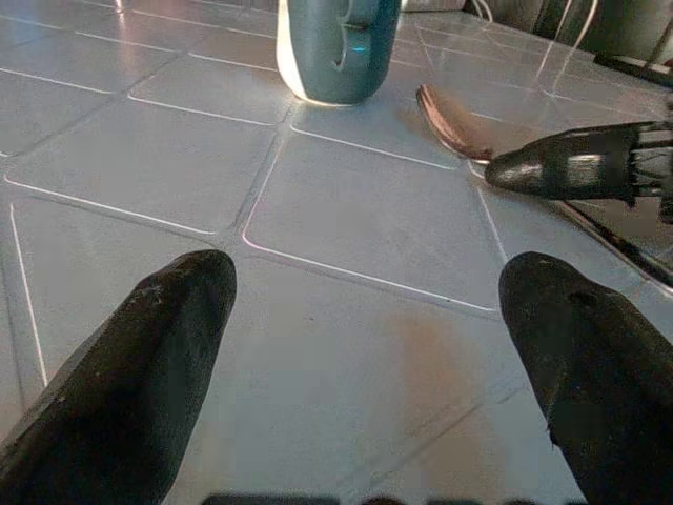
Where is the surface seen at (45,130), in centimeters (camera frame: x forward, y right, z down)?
(21.0, -14.6, -6.0)

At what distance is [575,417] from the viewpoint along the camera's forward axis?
2.85 inches

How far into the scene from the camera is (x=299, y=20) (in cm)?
24.4

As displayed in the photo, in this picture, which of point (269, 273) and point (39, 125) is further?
point (39, 125)

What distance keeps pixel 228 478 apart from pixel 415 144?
0.21 metres

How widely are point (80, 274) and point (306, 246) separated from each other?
3.09 inches

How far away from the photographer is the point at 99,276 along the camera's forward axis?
141mm

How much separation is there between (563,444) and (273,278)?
0.338 ft

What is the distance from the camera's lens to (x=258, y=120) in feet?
0.83

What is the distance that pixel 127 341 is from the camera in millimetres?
63

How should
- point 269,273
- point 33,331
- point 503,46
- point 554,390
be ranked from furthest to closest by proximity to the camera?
point 503,46 → point 269,273 → point 33,331 → point 554,390

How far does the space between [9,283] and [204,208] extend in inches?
2.78

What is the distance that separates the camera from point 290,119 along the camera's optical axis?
260mm

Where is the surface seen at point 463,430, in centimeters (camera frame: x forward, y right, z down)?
(11.8, 3.4, 4.9)

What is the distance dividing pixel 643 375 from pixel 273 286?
110mm

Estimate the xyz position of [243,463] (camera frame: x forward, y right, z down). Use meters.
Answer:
(0.102, -0.023, 0.051)

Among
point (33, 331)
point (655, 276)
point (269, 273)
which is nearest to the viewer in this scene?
point (33, 331)

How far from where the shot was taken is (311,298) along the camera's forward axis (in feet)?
0.48

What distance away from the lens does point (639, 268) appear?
19.3 cm

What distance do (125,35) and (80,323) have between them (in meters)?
0.31

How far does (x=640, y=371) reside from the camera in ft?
0.20

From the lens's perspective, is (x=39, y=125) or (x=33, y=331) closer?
(x=33, y=331)
